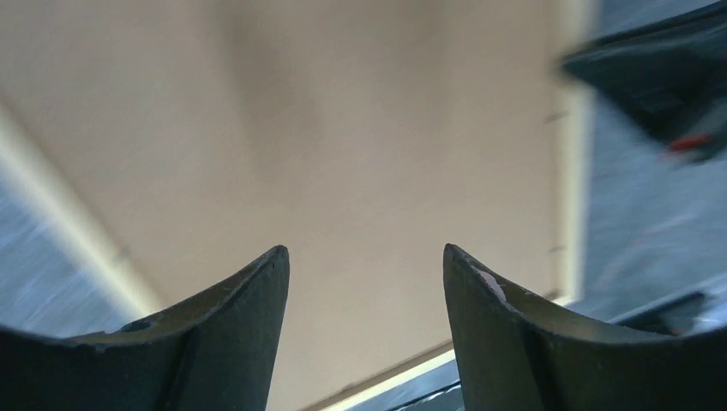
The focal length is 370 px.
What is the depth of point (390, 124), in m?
0.241
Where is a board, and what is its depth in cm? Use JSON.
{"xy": [369, 128], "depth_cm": 23.8}
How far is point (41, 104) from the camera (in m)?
0.181
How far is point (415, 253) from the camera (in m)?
0.298
